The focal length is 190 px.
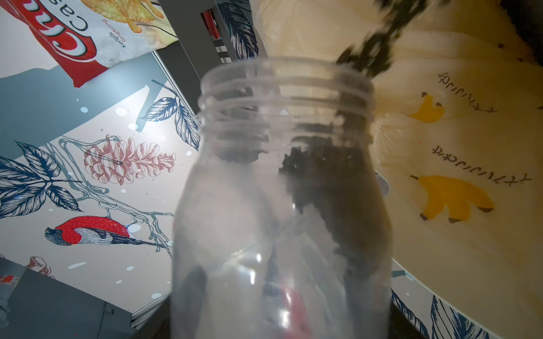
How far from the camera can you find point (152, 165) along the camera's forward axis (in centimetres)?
43.9

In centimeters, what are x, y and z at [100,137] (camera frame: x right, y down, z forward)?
(-33.6, -5.3, 37.7)

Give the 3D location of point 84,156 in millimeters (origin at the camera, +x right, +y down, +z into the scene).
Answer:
(-374, -17, 383)

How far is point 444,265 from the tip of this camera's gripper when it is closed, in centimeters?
13.3

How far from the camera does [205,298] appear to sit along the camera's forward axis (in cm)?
7.5

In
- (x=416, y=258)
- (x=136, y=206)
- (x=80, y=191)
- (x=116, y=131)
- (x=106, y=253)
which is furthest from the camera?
(x=106, y=253)

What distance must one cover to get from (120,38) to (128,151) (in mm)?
225

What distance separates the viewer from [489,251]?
12.9 centimetres

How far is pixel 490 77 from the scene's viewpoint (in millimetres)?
219

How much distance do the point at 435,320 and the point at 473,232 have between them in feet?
1.489

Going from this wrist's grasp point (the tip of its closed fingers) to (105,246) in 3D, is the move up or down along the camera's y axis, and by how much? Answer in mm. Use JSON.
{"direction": "down", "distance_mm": 145}

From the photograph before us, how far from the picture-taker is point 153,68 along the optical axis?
0.354 metres

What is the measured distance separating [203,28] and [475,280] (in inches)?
12.22

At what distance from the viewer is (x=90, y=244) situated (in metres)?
0.476

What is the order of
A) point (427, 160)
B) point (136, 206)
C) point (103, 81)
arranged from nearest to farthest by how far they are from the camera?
point (427, 160) < point (103, 81) < point (136, 206)

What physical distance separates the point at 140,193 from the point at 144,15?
0.361 m

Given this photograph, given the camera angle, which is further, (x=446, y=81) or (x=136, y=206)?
(x=136, y=206)

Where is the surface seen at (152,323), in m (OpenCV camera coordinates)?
(-0.039, 0.048, 0.062)

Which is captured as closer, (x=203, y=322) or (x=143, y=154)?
(x=203, y=322)

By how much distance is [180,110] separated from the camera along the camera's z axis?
0.406 meters

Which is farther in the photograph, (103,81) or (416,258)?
(103,81)

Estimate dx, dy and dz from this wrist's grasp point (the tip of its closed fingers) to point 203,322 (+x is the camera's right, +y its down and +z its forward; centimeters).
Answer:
(-2.3, 0.0, -2.9)

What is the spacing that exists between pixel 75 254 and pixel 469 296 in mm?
716

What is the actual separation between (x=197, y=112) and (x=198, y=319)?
1.108 feet

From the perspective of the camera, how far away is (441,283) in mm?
130

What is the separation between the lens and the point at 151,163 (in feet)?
1.433

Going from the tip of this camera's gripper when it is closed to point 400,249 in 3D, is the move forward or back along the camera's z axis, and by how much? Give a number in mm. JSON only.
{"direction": "forward", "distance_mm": 67}
